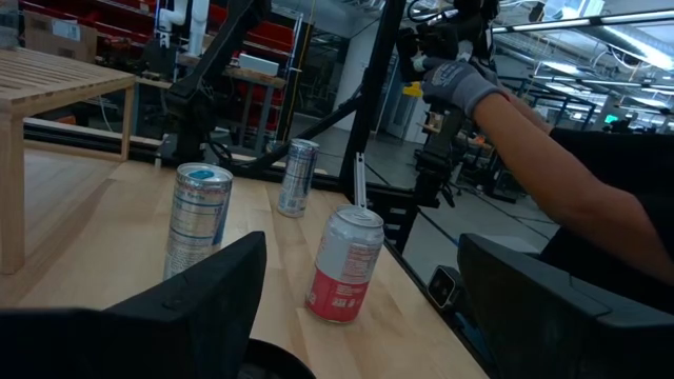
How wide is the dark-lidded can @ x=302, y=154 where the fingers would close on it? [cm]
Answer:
Maybe 4.7 cm.
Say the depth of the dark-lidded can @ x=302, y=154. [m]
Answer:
That's 0.599 m.
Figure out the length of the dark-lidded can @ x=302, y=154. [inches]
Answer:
Somewhere around 5.6 in.
